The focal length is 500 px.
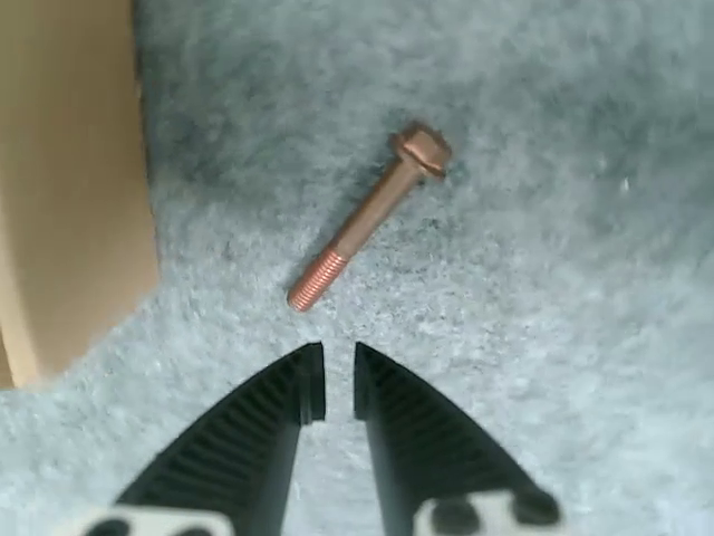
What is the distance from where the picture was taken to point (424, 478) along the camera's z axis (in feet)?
0.28

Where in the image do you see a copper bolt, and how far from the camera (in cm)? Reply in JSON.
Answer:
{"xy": [368, 218], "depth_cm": 16.7}

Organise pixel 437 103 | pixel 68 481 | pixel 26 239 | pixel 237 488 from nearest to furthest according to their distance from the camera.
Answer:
pixel 237 488 < pixel 26 239 < pixel 437 103 < pixel 68 481

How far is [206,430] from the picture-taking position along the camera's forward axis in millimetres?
96

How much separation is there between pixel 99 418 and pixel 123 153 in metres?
0.12

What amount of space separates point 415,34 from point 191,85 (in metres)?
0.07

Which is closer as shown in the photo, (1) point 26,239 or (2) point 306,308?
(1) point 26,239

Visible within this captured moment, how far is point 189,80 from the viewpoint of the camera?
158mm

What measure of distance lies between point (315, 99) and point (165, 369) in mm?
120

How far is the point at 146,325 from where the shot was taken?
0.19 m

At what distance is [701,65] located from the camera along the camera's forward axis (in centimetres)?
14.2

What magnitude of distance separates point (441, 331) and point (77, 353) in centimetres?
11.5

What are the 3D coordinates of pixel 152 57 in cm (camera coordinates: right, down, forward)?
(-6.3, -6.5, 15.7)

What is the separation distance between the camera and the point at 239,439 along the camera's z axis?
0.311ft

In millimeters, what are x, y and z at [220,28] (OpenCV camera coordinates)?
(-41, -72, 152)

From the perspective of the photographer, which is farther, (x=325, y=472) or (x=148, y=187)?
(x=325, y=472)

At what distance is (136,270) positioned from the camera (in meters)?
0.17

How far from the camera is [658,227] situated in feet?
0.52
